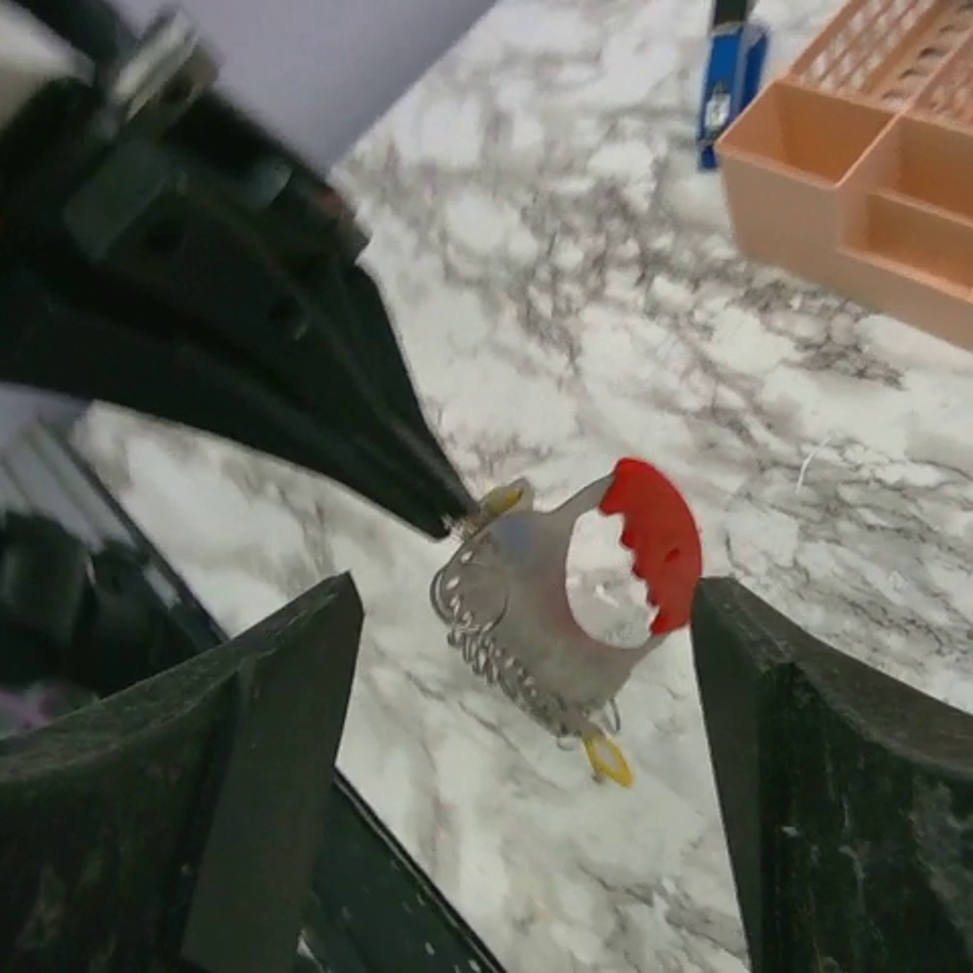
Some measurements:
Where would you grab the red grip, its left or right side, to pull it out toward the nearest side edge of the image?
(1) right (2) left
(1)
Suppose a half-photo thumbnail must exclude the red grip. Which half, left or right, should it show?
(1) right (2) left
(2)
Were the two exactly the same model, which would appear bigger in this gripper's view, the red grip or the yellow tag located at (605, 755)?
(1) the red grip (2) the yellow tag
(1)
